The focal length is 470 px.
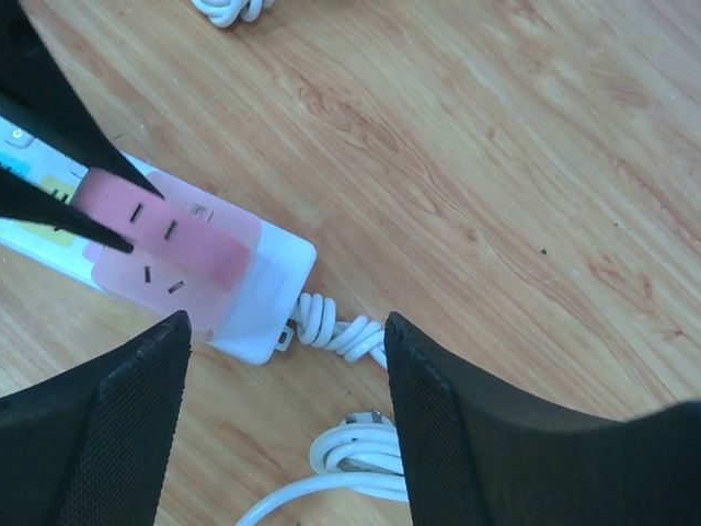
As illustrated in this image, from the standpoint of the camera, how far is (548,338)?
341 millimetres

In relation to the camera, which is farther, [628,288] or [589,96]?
[589,96]

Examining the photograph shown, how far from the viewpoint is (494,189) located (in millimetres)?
356

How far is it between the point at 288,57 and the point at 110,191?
23.3 cm

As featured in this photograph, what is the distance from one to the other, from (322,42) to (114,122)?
161 mm

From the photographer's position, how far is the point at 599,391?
0.342 metres

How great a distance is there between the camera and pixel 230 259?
157 millimetres

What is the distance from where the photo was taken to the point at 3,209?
0.384ft

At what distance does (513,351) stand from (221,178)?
22.9cm

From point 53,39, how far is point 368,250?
258 millimetres

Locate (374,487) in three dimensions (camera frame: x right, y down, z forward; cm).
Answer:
(1.2, 11.9, 25.3)

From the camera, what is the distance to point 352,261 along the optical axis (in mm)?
318

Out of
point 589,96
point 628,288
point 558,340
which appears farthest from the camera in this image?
point 589,96

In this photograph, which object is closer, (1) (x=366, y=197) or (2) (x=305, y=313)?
(2) (x=305, y=313)

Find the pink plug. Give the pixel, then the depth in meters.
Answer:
(174, 240), 0.150 meters

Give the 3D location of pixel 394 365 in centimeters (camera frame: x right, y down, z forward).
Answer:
(1.2, 2.9, 13.5)

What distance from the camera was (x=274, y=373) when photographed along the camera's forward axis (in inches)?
11.42

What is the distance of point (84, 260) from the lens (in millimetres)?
247
